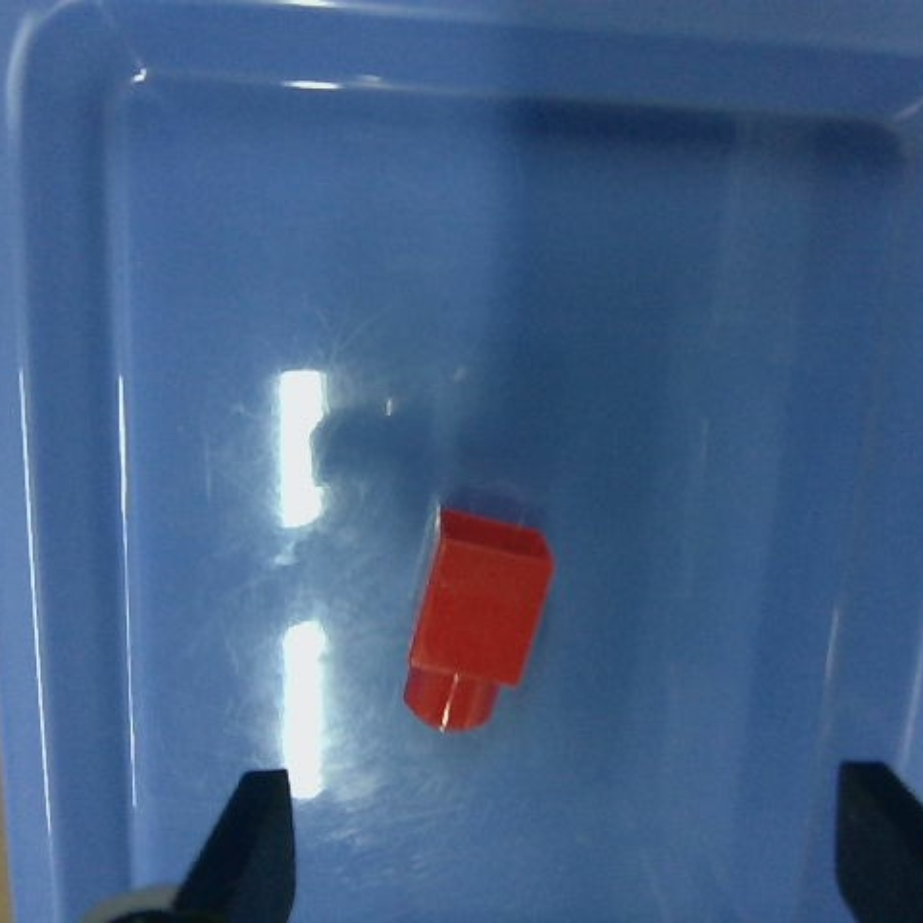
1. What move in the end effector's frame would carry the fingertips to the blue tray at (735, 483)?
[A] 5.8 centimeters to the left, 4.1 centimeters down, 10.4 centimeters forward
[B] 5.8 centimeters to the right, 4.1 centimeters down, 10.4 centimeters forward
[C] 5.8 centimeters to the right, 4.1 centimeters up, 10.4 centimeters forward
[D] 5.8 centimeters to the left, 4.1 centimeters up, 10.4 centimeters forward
C
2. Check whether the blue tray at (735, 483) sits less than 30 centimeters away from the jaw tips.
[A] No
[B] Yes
B
